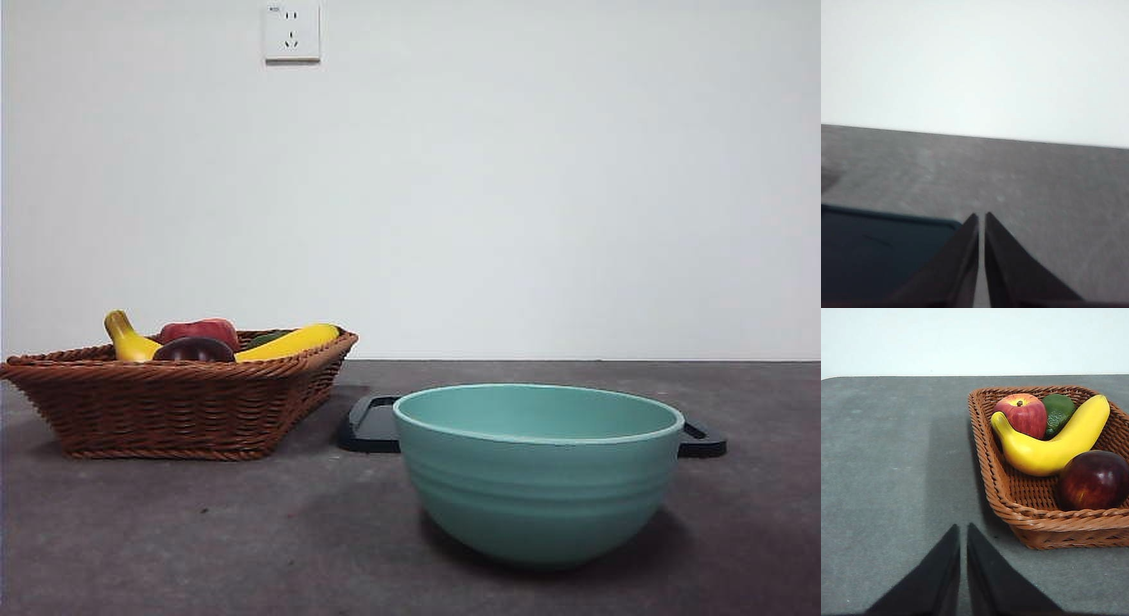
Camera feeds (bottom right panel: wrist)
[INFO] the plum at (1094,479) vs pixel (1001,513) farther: the plum at (1094,479)
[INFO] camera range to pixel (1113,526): 212 millimetres
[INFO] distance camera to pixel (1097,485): 257 millimetres
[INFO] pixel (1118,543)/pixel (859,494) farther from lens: pixel (859,494)
